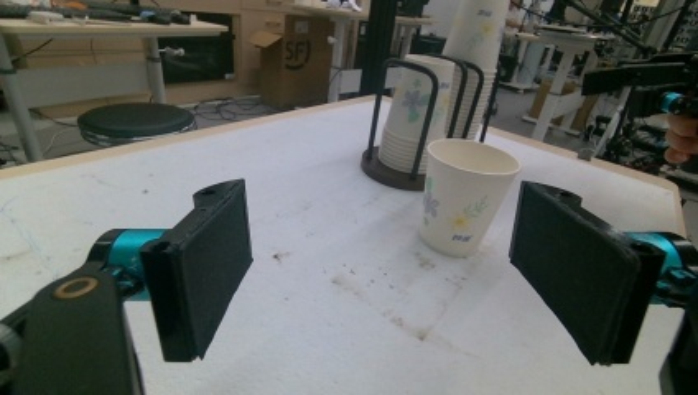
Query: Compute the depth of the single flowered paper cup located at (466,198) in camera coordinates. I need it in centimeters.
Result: 26.4 cm
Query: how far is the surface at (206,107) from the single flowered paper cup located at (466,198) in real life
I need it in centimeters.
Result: 269.3 cm
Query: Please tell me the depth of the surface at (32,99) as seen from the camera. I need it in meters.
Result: 1.453 m
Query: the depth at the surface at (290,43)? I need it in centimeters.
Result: 257.2 cm
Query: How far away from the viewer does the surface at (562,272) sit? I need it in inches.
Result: 3.2 in
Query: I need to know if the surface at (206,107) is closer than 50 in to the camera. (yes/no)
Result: No
